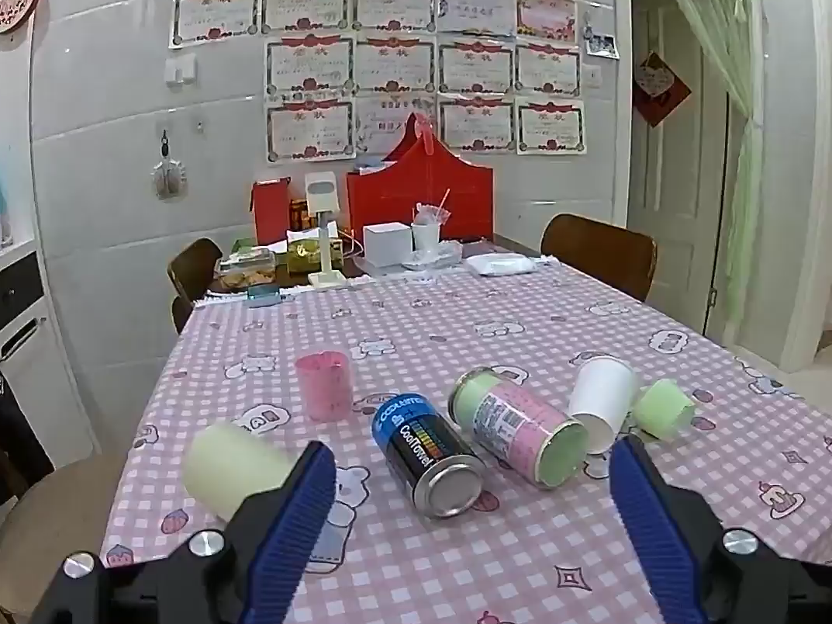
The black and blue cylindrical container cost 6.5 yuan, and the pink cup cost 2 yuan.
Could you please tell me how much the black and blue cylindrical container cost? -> The black and blue cylindrical container cost 6.5 yuan.
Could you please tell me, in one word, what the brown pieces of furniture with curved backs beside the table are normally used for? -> Sitting
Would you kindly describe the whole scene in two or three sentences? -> A table with a checked, cartoon-patterned cloth holds several cups and cylindrical containers, with more items gathered at its far end. Rows of certificates are fixed to the tiled wall behind it, and a door with a green curtain is on the right. Two dark gripper fingers reach in from the bottom of the view.
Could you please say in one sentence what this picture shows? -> It shows a robot gripper facing a cloth-covered table with cups and cylindrical containers on it, in a room with certificates on the wall.
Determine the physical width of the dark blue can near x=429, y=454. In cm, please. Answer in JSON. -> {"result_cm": 6.2}
